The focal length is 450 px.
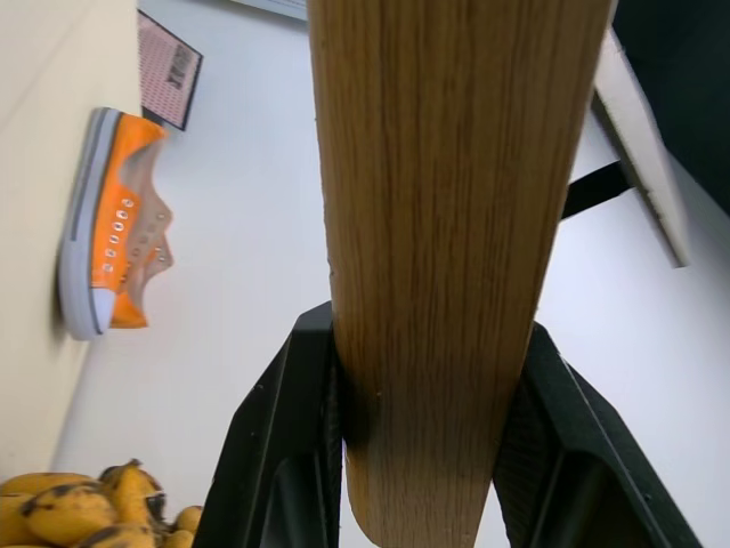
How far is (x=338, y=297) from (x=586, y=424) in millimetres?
38

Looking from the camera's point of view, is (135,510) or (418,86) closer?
(418,86)

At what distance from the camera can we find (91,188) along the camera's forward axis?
0.418 meters

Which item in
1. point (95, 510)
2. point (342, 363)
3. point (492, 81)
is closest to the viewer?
point (492, 81)

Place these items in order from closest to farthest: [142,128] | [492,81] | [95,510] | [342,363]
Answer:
[492,81], [342,363], [95,510], [142,128]

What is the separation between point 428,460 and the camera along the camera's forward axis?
0.079 meters

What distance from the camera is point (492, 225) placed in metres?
0.056

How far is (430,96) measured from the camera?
0.051 meters

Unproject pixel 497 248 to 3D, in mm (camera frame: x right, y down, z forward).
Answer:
(17, -3, 57)

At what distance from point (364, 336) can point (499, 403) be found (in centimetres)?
2.4

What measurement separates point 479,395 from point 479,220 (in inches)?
1.12

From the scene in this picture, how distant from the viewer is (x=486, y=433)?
7.4cm

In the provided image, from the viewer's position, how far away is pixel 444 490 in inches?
3.37

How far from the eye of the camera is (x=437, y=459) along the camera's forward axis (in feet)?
0.259

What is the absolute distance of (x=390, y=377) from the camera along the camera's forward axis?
0.068 metres

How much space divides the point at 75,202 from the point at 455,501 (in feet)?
1.461

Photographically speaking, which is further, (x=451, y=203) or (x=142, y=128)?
(x=142, y=128)

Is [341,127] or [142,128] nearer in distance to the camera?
[341,127]

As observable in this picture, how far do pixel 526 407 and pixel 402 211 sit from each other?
35 millimetres

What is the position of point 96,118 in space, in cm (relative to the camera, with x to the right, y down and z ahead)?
(-26.9, -15.9, 45.5)

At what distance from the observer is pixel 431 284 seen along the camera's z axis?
6.0 cm

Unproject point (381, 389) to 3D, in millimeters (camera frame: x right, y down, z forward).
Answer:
(3, 18, 70)
